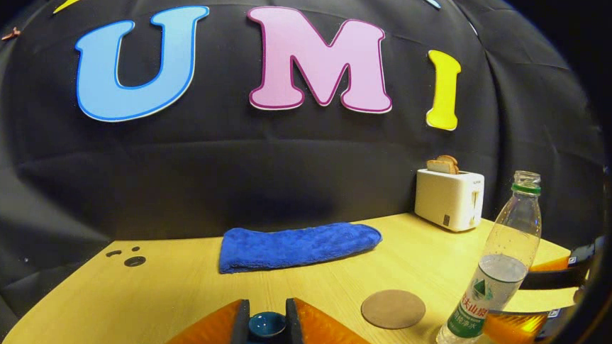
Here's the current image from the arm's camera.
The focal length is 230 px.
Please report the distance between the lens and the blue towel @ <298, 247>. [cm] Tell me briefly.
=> Close to 47 centimetres.
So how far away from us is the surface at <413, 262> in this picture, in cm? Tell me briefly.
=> Looks like 40 centimetres.
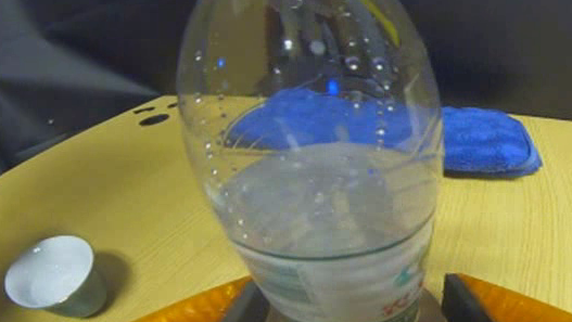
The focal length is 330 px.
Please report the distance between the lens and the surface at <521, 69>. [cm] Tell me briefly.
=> Close to 37 centimetres.
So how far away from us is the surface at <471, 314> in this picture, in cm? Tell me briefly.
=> Looks like 9 centimetres.
